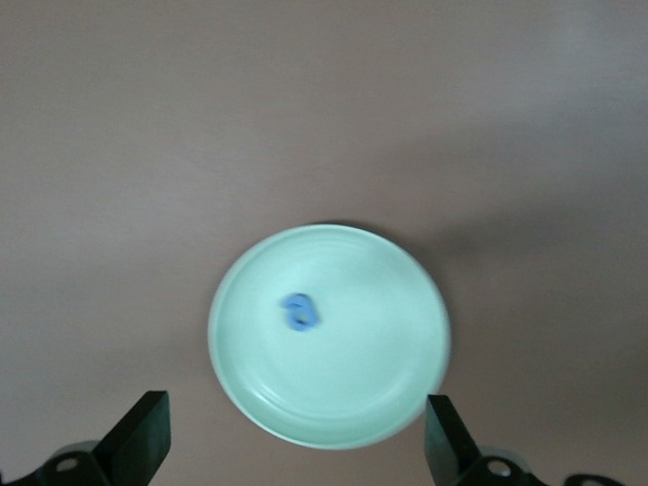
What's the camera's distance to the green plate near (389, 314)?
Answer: 0.38 metres
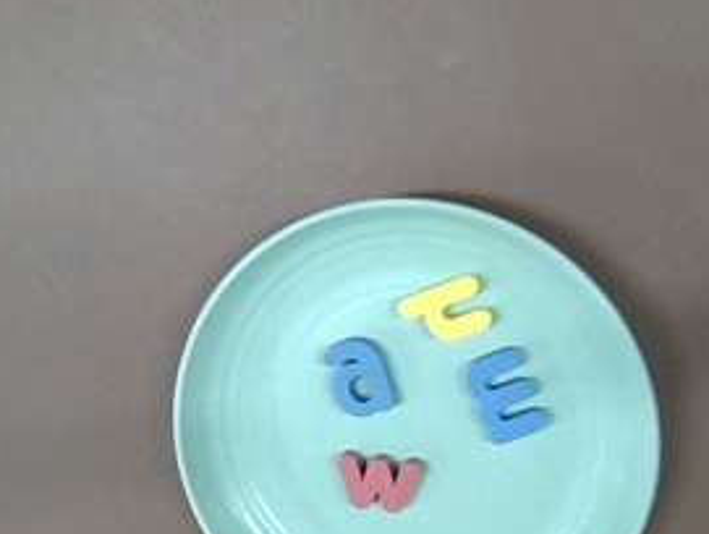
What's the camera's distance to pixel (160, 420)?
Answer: 0.46 metres
